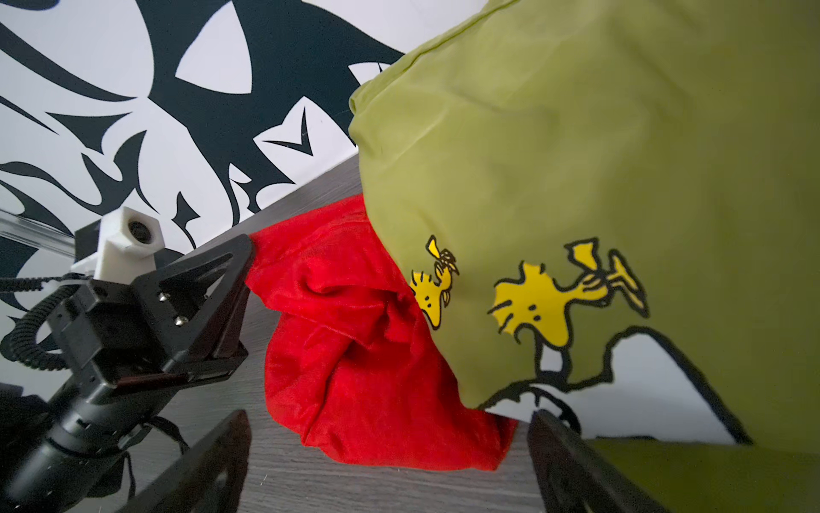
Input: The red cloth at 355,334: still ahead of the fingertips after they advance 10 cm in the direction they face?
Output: nope
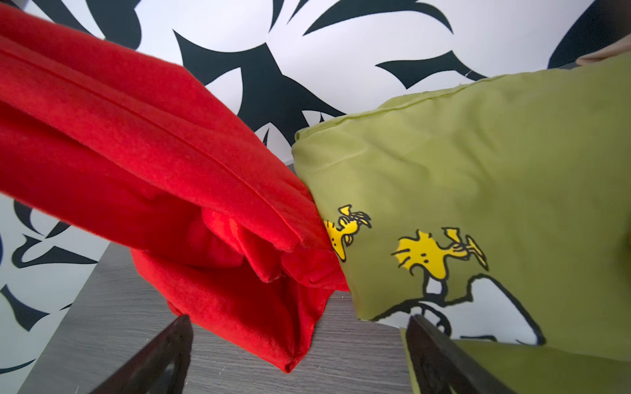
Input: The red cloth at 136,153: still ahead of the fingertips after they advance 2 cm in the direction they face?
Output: yep
